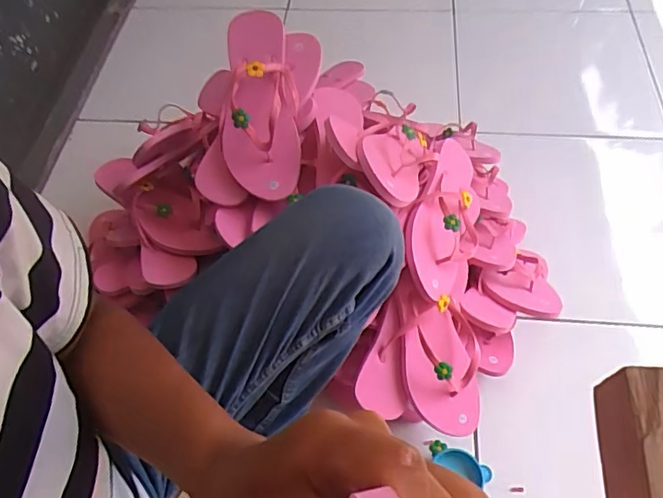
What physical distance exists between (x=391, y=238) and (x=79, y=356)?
25.3 cm

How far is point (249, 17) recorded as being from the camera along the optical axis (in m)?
0.65

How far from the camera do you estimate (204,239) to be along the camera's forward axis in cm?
74.0

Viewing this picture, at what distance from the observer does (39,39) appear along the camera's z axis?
101.7cm

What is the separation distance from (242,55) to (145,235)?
0.913 ft

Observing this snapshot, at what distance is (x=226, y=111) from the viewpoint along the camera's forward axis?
0.63 m

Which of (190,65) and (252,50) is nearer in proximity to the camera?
(252,50)

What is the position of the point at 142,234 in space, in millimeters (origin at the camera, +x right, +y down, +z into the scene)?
(-265, -20, 745)

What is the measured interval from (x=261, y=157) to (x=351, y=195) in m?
0.22

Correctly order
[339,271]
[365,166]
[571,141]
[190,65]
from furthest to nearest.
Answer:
[190,65] > [571,141] > [365,166] > [339,271]

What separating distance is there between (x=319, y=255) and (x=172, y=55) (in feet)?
3.35

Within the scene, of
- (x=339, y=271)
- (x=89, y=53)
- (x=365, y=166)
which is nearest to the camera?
(x=339, y=271)

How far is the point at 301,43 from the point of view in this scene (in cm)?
69.0

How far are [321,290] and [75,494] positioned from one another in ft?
0.75

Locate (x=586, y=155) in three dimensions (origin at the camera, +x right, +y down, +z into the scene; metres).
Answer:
(0.479, -0.177, 1.006)

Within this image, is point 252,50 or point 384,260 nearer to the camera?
point 384,260

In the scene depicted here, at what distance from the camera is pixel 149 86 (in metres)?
1.32

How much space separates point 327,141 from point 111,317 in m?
0.36

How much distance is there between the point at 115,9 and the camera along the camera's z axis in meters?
1.21

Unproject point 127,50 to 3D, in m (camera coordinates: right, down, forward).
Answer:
(-0.489, -0.475, 1.281)

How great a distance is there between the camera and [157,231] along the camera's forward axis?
0.74m

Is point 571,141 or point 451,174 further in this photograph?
point 571,141

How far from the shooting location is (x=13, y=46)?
3.087ft
